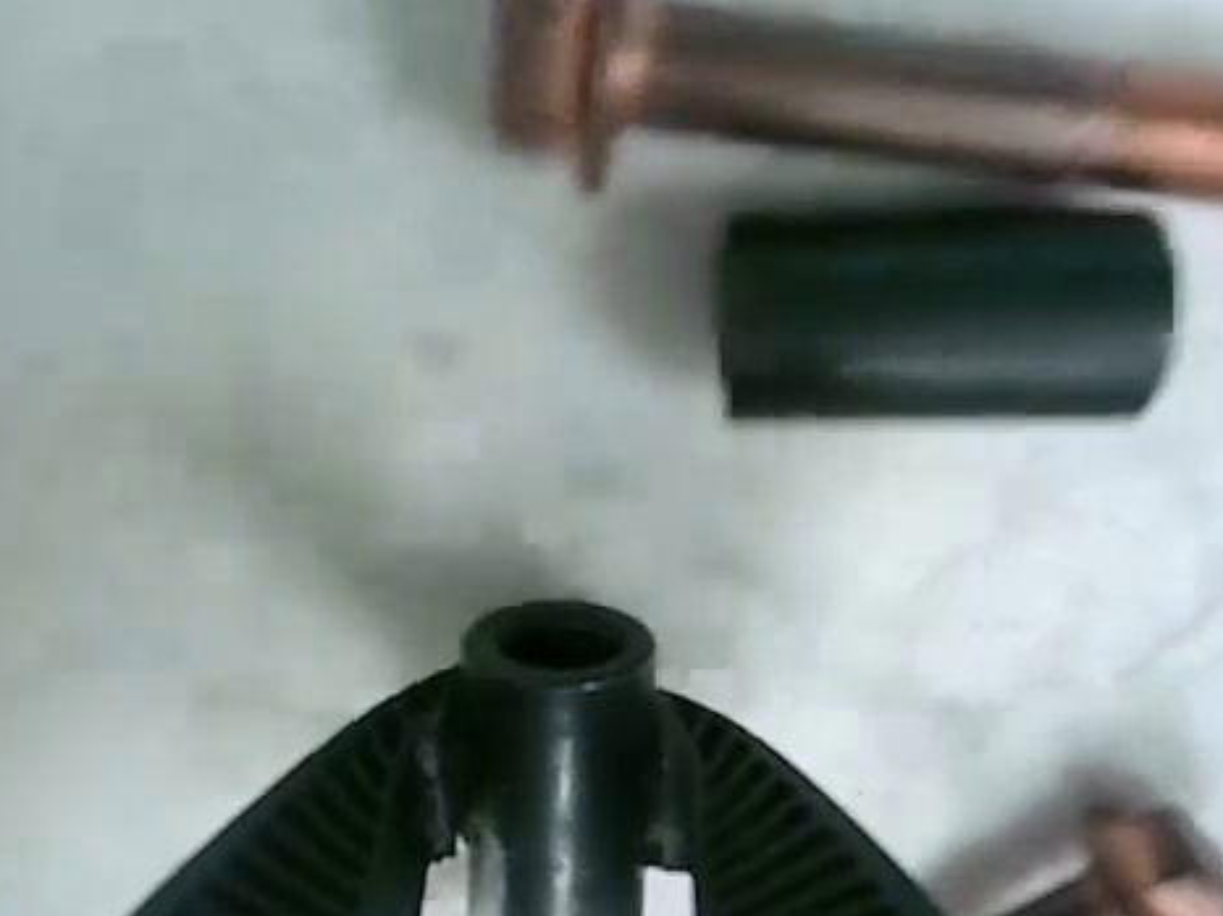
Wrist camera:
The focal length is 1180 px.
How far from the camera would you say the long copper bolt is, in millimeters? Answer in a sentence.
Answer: Seen from the camera, the long copper bolt lies at a depth of 92 mm.
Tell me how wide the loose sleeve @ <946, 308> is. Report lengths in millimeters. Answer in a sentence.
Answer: The true width of the loose sleeve @ <946, 308> is 17 mm.
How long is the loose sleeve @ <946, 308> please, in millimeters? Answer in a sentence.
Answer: The maximum extent of the loose sleeve @ <946, 308> is roughly 36 mm.
